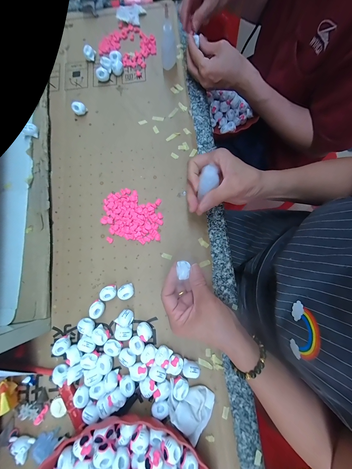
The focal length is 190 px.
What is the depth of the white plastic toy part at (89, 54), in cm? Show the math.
Edge pixels: (88, 44), (88, 61)
Actual size ≈ 3.5 cm
Apparent size = 61 − 44 = 17 px
Depth = focal length × actual size / apparent size = 190 × 3.5 / 17 = 39.1 cm
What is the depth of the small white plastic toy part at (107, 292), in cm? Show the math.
Edge pixels: (99, 293), (116, 293)
Actual size ≈ 2.8 cm
Apparent size = 116 − 99 = 17 px
Depth = focal length × actual size / apparent size = 190 × 2.8 / 17 = 31.3 cm
